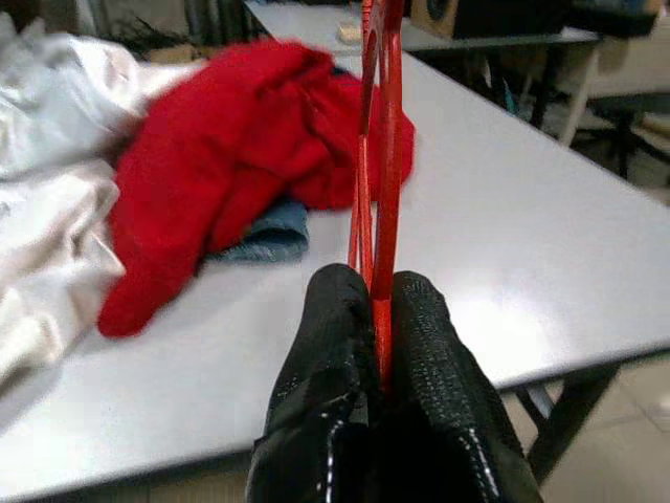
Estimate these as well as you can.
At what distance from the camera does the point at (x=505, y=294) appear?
0.268 m

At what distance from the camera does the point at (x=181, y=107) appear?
0.285 m

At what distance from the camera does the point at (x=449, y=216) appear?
0.336 m

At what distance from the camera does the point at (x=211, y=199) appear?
0.262 m

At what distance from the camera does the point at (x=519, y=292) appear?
0.269 m

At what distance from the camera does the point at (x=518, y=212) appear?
0.343 m

